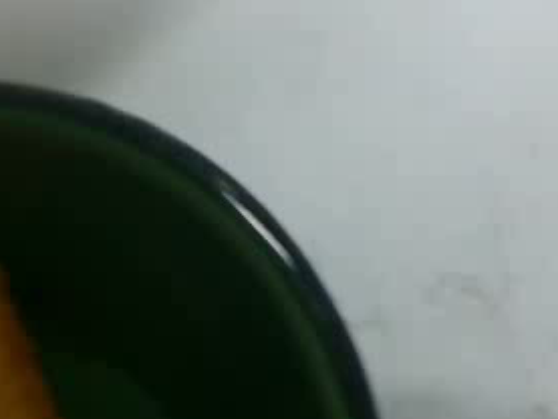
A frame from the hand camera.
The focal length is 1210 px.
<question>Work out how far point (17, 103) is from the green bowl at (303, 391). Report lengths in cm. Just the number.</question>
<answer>7.6</answer>
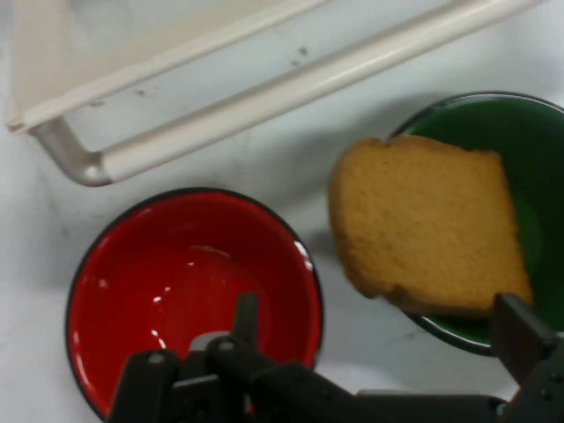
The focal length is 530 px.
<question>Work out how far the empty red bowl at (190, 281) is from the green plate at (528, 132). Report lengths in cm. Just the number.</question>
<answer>24.4</answer>
